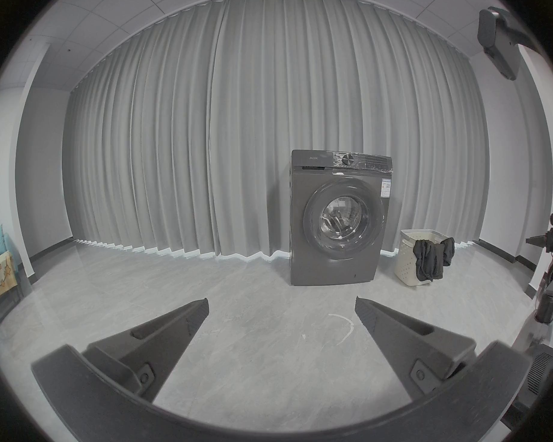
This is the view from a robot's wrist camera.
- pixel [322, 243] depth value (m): 0.885
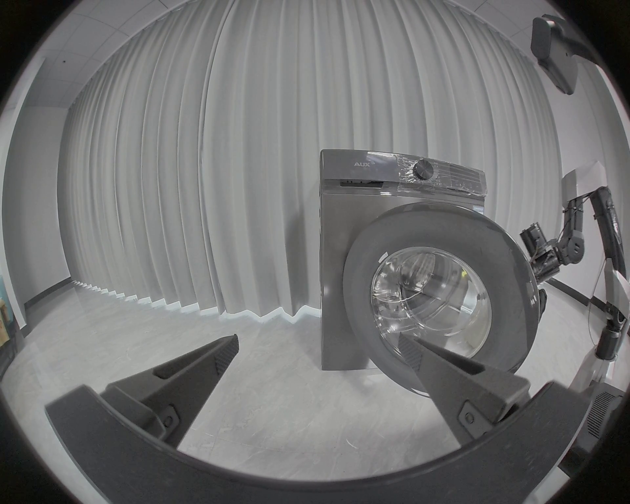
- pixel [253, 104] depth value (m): 0.703
